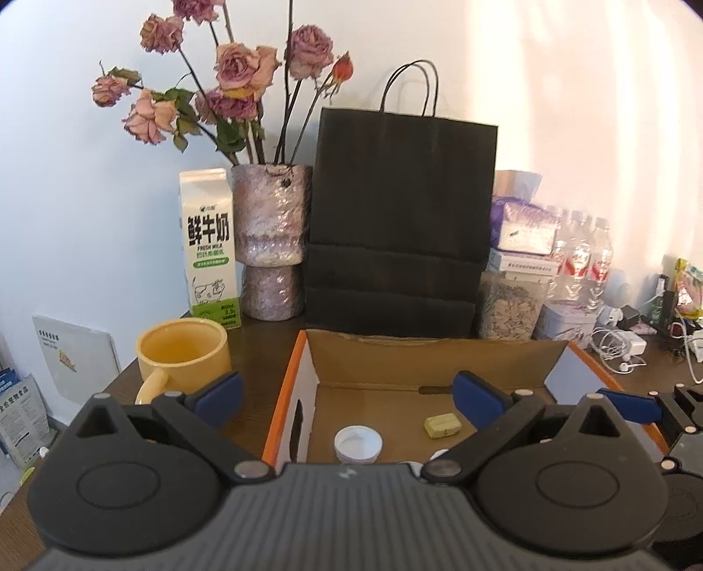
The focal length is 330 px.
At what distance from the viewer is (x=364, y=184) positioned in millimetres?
437

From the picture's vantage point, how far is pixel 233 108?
334mm

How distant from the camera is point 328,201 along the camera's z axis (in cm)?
44.8

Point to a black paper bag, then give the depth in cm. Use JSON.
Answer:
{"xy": [400, 218], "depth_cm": 44.7}

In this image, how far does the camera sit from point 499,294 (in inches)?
18.44

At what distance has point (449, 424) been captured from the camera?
0.297m

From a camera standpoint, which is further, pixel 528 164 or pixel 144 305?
pixel 144 305

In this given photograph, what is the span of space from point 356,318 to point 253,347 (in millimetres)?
162

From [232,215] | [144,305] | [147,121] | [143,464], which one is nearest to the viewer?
[143,464]

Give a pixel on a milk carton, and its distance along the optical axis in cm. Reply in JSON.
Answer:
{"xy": [209, 248], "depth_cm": 42.1}

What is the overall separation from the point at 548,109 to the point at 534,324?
404mm

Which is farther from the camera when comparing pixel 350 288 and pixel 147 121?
pixel 350 288

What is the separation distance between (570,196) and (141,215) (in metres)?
0.873

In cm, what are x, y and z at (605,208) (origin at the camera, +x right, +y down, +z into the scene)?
(53.4, -17.6, 51.2)

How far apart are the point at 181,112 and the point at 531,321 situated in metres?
0.642

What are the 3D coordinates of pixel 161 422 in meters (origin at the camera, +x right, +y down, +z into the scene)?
(-0.053, 0.037, 0.077)

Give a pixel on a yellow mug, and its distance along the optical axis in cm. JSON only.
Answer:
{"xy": [182, 351], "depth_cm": 32.7}

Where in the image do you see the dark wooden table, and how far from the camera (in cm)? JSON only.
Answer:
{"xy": [252, 377], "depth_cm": 37.1}

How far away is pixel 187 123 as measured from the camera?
1.212ft

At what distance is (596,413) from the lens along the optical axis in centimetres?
7.4

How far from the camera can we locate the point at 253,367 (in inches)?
15.42
